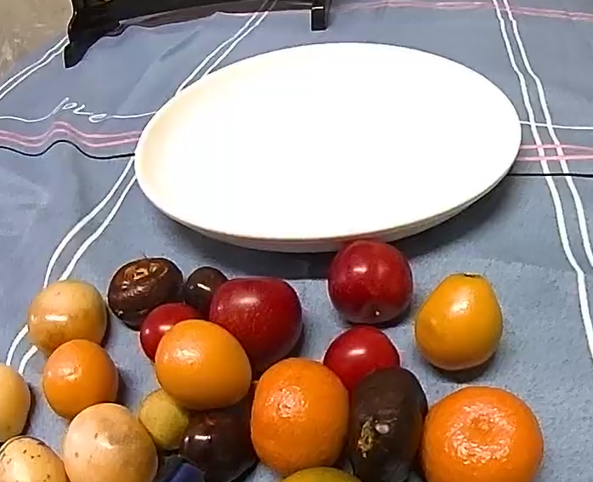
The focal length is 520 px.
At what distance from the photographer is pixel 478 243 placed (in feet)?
0.899

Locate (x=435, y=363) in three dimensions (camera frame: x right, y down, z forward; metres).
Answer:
(0.058, 0.052, 0.211)

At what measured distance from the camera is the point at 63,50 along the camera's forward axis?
0.669m

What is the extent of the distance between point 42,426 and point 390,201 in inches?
9.05

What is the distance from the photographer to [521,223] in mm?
282

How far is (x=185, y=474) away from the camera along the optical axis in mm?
101

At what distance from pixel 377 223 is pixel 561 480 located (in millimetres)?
144

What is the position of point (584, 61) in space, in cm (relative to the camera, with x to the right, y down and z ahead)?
(26.8, -18.7, 43.6)

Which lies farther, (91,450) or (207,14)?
(207,14)

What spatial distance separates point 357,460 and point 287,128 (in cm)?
27.4

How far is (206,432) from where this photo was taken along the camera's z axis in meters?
0.188

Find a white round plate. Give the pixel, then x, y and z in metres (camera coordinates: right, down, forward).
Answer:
(330,146), at (0.022, -0.066, 0.364)

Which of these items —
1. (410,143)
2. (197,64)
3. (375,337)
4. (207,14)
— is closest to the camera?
(375,337)

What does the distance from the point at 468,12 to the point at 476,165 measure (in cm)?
33.8

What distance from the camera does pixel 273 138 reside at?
38.1 cm

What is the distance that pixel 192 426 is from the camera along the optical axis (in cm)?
19.2

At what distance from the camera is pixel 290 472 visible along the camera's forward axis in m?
0.176

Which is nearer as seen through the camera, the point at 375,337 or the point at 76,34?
the point at 375,337
